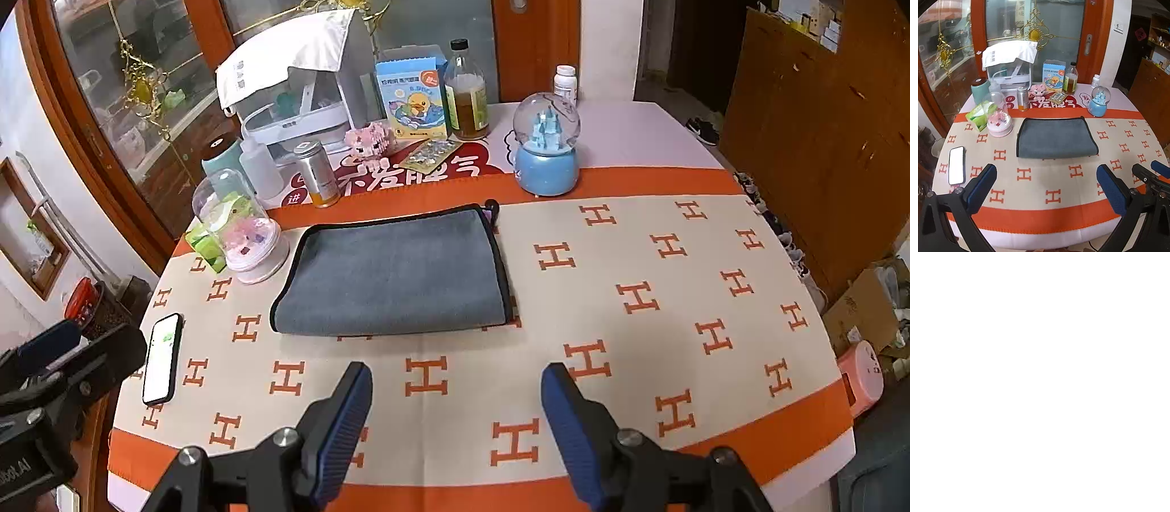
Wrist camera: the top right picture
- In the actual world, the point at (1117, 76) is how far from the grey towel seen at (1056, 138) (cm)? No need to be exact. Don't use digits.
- Three hundred thirty-five centimetres.
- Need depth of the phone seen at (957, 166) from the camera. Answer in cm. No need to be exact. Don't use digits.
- Thirty-four centimetres.
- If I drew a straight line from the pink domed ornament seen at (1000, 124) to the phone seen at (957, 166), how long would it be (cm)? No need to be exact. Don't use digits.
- Twenty-four centimetres.
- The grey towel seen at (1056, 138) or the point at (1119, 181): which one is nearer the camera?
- The point at (1119, 181).
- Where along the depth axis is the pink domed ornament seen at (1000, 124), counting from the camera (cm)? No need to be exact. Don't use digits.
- Forty-four centimetres.
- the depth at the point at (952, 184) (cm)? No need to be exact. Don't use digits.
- Twenty-nine centimetres.
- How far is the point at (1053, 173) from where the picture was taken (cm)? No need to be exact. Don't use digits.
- Thirty-seven centimetres.
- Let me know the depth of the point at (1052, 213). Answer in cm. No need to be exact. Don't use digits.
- Twenty-eight centimetres.
